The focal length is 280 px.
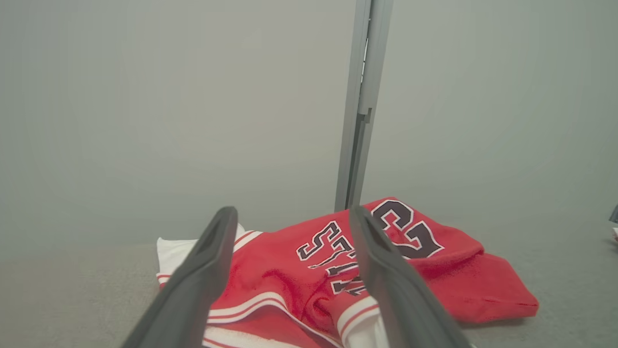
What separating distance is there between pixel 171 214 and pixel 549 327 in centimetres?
65.6

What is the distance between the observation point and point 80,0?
45.3 cm

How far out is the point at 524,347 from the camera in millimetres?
227

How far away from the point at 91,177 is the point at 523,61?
98.2cm

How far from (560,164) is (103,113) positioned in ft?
3.683

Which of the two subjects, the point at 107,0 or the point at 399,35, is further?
the point at 399,35

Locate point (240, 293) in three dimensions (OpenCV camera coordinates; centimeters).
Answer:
(-6.6, 11.6, 26.0)

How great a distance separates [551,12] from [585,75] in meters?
0.196

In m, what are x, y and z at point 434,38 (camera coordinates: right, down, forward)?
(0.262, -0.283, 0.609)

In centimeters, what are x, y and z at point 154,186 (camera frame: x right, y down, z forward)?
(-33.3, 2.8, 59.2)

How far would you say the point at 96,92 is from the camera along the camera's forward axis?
50.6 centimetres

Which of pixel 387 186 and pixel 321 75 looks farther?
pixel 387 186

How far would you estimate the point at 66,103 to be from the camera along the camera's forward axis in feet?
1.638

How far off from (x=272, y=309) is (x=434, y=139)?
60.4cm

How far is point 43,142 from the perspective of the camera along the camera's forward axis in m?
0.512

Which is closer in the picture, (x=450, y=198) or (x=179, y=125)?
(x=179, y=125)

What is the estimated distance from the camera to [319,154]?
647 mm

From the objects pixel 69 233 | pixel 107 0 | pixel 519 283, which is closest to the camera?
pixel 519 283

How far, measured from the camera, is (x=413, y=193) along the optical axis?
0.740 m

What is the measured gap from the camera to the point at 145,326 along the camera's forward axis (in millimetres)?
57

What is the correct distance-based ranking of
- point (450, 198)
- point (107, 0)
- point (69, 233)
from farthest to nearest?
point (450, 198) > point (69, 233) > point (107, 0)

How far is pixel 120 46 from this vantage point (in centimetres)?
49.0

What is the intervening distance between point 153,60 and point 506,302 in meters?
0.623
